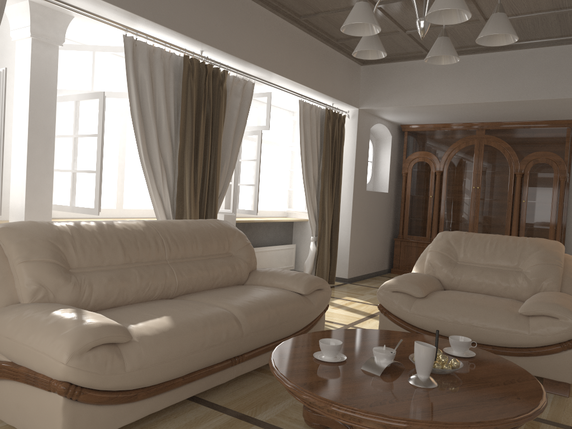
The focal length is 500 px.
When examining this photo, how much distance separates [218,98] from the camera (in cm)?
436

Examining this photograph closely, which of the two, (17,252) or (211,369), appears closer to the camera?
(17,252)

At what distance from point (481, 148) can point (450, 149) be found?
1.42 feet

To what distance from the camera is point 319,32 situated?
5.31 m

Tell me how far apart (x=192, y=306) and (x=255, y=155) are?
3888 mm

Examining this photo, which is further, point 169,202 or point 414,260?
point 414,260

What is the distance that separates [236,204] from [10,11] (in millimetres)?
2501

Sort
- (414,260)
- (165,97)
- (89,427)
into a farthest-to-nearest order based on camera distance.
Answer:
(414,260)
(165,97)
(89,427)

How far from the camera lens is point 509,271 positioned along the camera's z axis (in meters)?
3.67

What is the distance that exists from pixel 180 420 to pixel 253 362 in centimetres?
61

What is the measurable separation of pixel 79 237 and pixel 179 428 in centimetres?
110

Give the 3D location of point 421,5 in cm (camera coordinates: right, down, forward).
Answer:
(123, -189, 448)

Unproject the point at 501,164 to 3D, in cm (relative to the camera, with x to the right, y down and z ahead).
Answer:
(299, -69, 686)

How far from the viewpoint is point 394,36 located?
17.6 ft

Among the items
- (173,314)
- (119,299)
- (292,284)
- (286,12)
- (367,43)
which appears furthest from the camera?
(286,12)

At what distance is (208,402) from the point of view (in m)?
2.60

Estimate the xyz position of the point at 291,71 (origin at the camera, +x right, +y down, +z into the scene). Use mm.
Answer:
(60, -1472, 5108)

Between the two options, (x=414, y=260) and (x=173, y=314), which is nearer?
(x=173, y=314)

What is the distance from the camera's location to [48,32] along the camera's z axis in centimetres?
345

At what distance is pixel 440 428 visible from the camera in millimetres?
1622

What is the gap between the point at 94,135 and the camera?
12.1ft

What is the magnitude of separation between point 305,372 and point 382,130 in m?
5.86

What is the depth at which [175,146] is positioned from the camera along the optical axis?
13.4 ft
